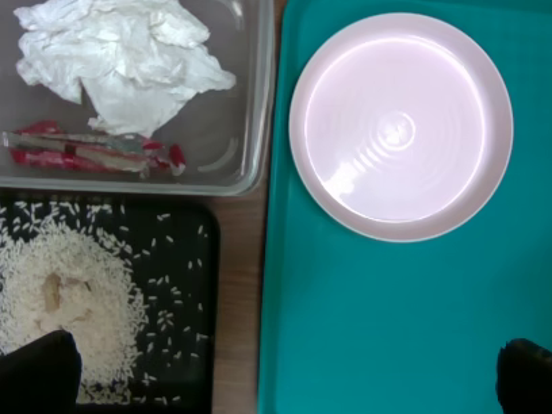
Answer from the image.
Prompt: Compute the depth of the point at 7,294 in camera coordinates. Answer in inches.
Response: The z-distance from the camera to the point at 7,294 is 14.3 inches.

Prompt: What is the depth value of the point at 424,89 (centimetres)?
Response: Along the camera's viewing axis, the point at 424,89 is 37.2 centimetres out.

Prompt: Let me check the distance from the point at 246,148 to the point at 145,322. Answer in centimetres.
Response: The estimated distance from the point at 145,322 to the point at 246,148 is 16.8 centimetres.

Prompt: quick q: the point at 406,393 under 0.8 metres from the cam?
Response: Yep.

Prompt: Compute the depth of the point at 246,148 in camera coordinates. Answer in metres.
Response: The point at 246,148 appears at a camera distance of 0.366 metres.

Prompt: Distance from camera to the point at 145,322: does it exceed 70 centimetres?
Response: Nope.

